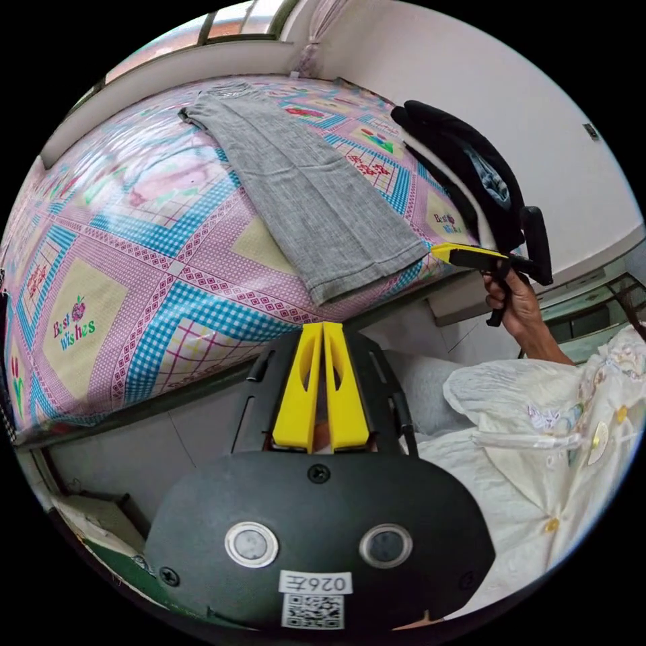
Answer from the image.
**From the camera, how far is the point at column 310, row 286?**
~22.4 cm

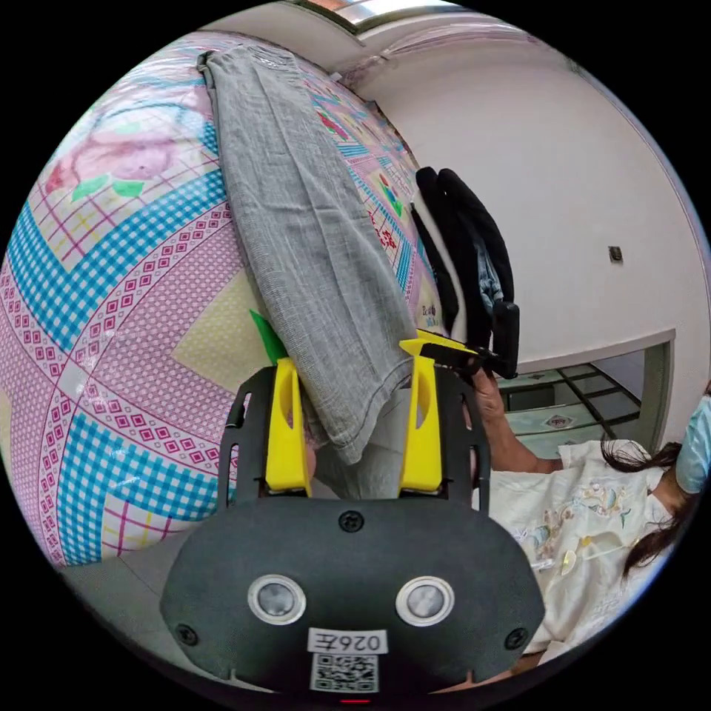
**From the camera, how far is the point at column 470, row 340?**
~60.4 cm

